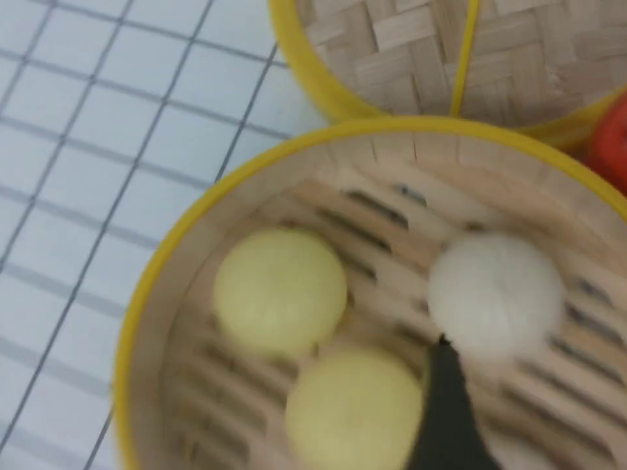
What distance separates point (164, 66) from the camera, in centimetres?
about 36.6 centimetres
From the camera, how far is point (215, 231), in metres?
about 0.267 metres
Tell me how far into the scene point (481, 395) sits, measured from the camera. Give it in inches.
about 9.7 inches
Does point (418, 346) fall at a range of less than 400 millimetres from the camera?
yes
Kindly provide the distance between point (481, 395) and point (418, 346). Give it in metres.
about 0.033 metres
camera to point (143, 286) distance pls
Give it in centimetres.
about 26.1 centimetres
